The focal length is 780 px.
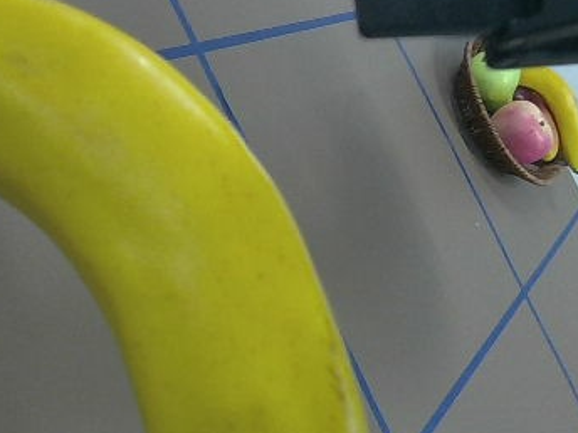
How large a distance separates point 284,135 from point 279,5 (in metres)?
0.158

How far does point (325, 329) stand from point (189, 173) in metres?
0.037

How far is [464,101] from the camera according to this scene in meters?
1.048

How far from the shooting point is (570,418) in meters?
0.990

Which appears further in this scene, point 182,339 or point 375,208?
point 375,208

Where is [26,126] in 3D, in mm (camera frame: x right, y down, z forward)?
(-49, -17, 141)

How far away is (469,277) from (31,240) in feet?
1.885

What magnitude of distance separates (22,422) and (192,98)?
0.329 meters

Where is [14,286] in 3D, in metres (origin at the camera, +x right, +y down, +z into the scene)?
(-0.160, 0.041, 0.447)

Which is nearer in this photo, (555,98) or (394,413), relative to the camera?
(394,413)

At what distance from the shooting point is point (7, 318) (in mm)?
436

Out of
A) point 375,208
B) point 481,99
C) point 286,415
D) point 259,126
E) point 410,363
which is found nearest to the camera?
point 286,415

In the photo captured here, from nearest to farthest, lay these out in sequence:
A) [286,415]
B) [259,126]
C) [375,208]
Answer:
[286,415], [259,126], [375,208]

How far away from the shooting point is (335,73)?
2.734ft

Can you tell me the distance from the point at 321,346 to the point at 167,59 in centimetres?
51.8

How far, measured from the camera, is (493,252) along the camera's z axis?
982 millimetres

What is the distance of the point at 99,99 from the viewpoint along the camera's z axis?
0.142 metres

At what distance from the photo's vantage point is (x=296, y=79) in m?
0.767

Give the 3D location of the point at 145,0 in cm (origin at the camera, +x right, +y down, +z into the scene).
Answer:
(-11.8, -17.7, 62.6)

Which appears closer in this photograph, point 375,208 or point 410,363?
point 410,363

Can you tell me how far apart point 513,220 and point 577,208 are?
0.897ft

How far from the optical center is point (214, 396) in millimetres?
130

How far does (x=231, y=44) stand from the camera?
70.1cm
